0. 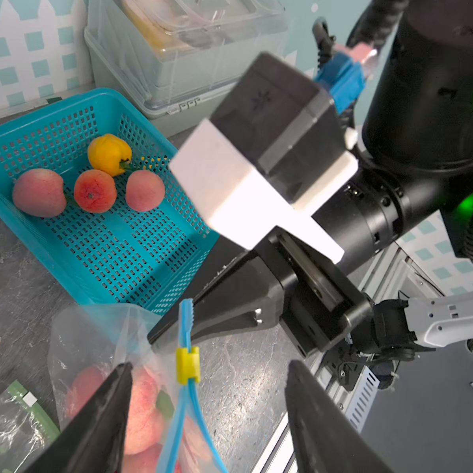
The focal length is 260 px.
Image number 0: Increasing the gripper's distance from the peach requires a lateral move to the right.
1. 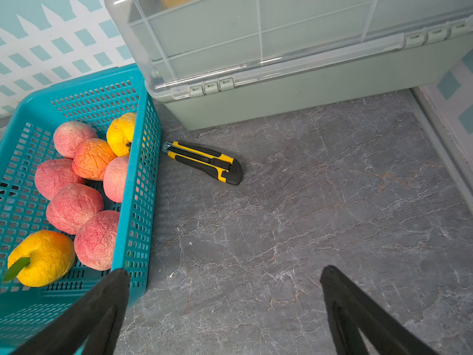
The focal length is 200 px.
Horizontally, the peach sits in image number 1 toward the left.
